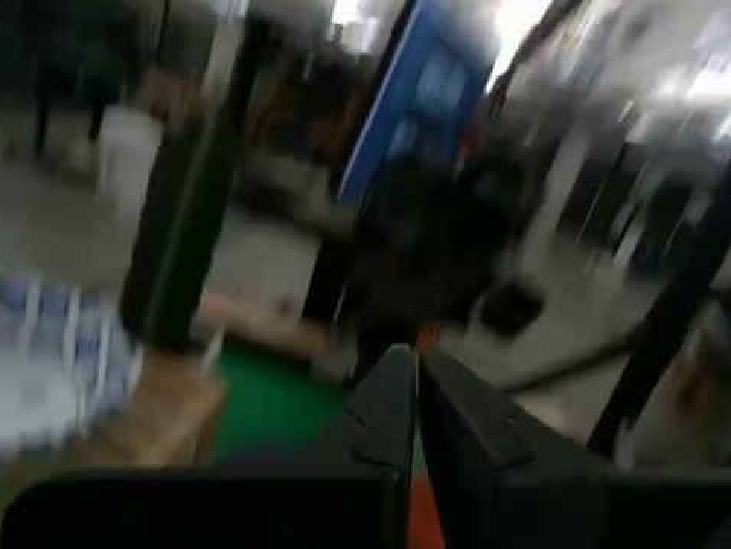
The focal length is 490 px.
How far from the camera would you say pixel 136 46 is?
4872 millimetres

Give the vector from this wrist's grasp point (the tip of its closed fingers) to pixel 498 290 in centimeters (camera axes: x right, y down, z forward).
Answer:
(11.2, -0.5, 34.7)

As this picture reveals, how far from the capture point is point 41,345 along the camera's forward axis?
317mm

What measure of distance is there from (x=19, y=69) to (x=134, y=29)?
124.3cm

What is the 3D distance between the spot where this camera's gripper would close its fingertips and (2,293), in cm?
32.2

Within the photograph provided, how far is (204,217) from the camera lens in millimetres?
430

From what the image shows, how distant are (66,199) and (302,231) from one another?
3504mm

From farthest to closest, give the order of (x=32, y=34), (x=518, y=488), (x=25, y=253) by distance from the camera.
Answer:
(x=32, y=34) → (x=25, y=253) → (x=518, y=488)

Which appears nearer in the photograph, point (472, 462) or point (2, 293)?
point (472, 462)

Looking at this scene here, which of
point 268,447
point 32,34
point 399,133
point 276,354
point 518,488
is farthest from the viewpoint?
point 32,34

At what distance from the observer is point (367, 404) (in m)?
0.07

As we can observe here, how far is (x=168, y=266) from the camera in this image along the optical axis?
43.0 cm

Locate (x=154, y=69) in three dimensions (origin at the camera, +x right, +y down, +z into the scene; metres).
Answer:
(-2.108, -2.046, 4.943)

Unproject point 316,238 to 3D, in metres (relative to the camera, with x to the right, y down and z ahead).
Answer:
(-0.117, -0.084, 1.174)

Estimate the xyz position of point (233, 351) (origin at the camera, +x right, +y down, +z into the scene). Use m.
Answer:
(-0.206, 0.120, 0.772)

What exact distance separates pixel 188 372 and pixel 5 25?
19.742ft

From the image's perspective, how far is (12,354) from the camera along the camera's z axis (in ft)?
1.01

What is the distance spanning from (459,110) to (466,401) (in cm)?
124.1

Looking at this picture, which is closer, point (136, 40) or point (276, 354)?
point (276, 354)

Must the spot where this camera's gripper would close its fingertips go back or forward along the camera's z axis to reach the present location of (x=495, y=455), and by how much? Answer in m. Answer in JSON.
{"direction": "back", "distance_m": 0.049}

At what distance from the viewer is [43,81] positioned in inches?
194.54

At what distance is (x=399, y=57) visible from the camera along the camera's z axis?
36.69 inches

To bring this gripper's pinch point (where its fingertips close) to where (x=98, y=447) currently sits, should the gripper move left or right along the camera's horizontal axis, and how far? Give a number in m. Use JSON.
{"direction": "left", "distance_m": 0.168}

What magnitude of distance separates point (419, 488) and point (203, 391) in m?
0.30

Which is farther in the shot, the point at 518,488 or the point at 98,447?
the point at 98,447

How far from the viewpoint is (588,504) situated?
0.04 m

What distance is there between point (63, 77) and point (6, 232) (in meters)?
2.69
